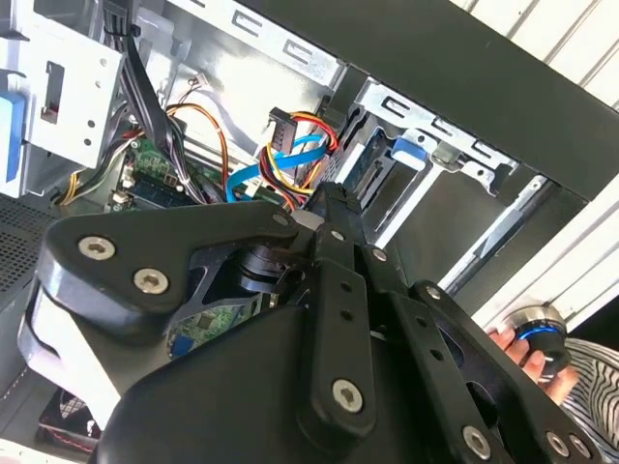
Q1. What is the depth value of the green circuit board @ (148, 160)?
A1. 34.4 cm

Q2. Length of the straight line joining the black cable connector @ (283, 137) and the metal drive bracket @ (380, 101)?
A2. 5.5 cm

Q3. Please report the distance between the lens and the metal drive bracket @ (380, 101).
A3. 16.3 cm

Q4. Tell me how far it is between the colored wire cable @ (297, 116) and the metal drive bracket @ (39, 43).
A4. 11.9 cm

